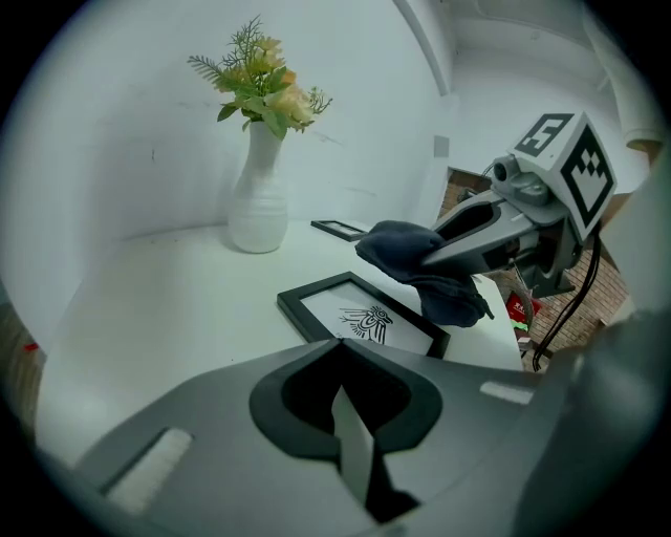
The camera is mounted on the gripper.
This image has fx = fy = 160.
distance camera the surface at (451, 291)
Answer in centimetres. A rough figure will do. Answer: 12 cm
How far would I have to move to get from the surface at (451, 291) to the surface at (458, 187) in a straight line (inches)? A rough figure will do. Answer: 77 in
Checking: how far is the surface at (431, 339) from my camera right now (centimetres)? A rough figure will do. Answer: 14 cm
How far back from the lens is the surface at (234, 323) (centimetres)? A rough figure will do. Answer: 12 cm
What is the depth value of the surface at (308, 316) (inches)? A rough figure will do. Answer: 5 in
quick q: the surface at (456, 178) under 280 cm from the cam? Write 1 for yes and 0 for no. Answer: 1
